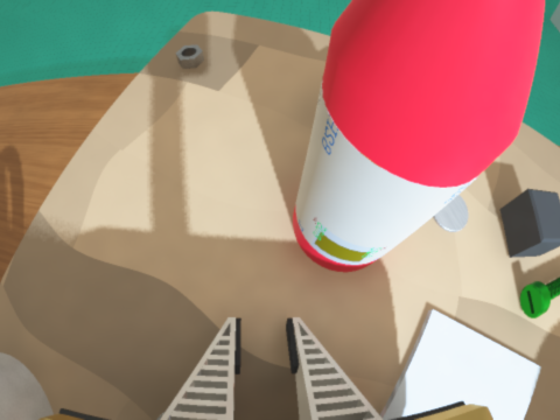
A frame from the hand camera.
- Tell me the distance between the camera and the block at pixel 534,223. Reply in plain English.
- It's about 12.3 cm away.
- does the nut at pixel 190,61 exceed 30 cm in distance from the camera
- nope
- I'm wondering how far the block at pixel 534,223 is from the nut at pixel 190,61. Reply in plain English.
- My estimate is 22.2 cm.
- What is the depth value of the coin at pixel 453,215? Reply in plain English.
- Around 14.9 cm.
